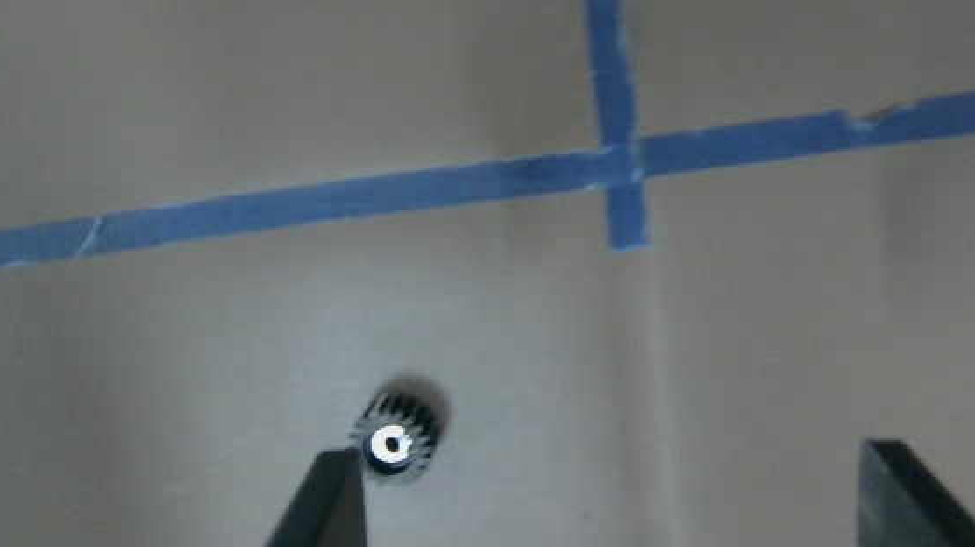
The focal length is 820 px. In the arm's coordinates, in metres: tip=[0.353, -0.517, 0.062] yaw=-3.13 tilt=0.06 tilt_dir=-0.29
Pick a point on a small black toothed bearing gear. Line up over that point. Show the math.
Small black toothed bearing gear: pixel (395, 435)
Where the gripper would land: (603, 367)
Offset right in the picture: about -0.056 m
Offset up in the picture: about -0.019 m
Picture right, in the arm's axes = (cos(yaw), sin(yaw)) = (cos(-3.13), sin(-3.13)) = (-1.000, -0.012)
Picture up, in the arm's axes = (-sin(yaw), cos(yaw)) = (0.012, -1.000)
Move = offset right * picture right + offset up * picture up = -0.056 * (-1.000, -0.012) + (-0.019) * (0.012, -1.000) = (0.056, 0.020) m
New position = tip + move = (0.353, -0.517) + (0.056, 0.020) = (0.409, -0.497) m
Length of the move = sqrt(0.056^2 + 0.020^2) = 0.059 m
Lined up to begin with (within 0.02 m)? 0.059 >= 0.02, so no
